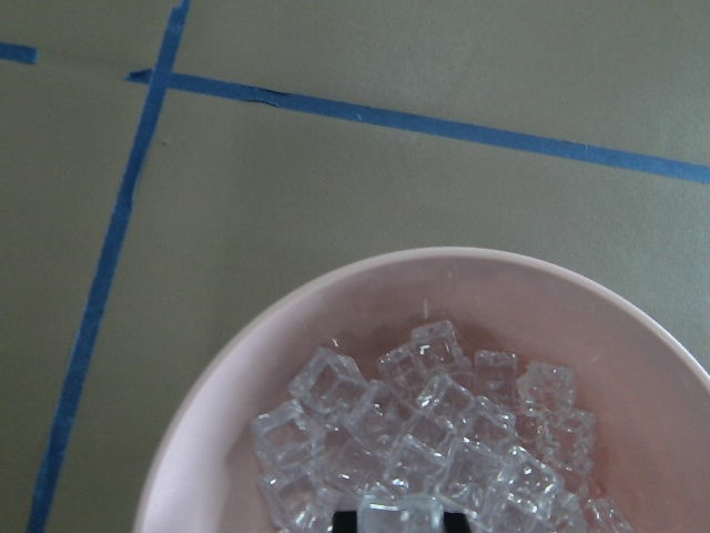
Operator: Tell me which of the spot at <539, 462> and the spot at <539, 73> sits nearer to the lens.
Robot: the spot at <539, 462>
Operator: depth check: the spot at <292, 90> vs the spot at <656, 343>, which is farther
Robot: the spot at <292, 90>
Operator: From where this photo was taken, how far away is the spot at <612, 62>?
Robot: about 11.8 in
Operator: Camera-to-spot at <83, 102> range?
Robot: about 11.3 in
